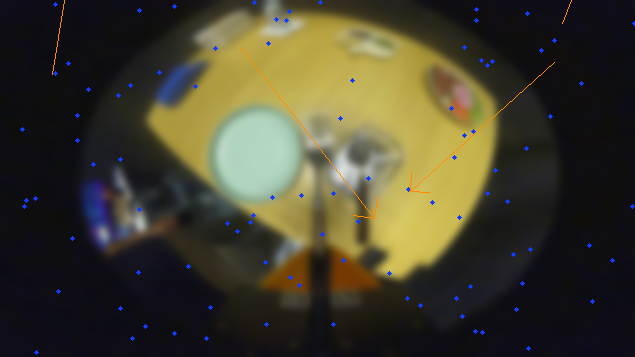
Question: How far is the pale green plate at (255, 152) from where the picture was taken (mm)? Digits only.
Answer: 298

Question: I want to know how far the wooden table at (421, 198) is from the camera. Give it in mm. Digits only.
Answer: 287

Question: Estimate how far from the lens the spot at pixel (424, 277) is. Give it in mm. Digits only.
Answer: 306

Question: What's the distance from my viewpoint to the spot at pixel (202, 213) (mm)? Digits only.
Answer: 1063

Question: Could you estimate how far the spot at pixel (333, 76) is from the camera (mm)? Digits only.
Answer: 275

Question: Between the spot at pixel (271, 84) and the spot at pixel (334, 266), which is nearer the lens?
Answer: spot at pixel (334, 266)

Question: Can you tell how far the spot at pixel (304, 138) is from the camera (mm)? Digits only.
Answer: 294

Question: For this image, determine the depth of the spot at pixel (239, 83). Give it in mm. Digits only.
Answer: 288

